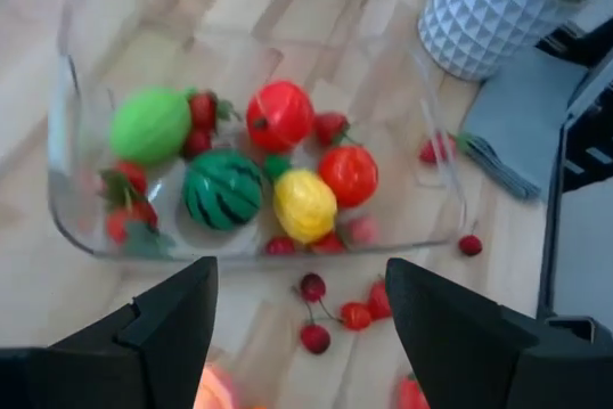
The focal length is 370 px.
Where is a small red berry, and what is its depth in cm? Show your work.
Location: (313, 334)
Opposite edges: (303, 326), (325, 349)
Size in pixels = √((325 - 303)² + (349 - 326)²) = 32 px
Physical size ≈ 2.4 cm
Depth = focal length · physical size / size in pixels = 370 · 2.4 / 32 = 27.8 cm
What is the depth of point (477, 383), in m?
0.067
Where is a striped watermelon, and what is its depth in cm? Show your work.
Location: (222, 186)
Opposite edges: (222, 149), (222, 229)
Size in pixels = 229 - 149 = 80 px
Physical size ≈ 5.7 cm
Depth = focal length · physical size / size in pixels = 370 · 5.7 / 80 = 26.4 cm
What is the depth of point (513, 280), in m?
0.385
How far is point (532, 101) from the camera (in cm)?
47.4
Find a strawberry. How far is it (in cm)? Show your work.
Location: (330, 121)
Opposite edges: (314, 133), (346, 121)
Size in pixels = √((346 - 314)² + (133 - 121)²) = 34 px
Physical size ≈ 3.1 cm
Depth = focal length · physical size / size in pixels = 370 · 3.1 / 34 = 33.7 cm
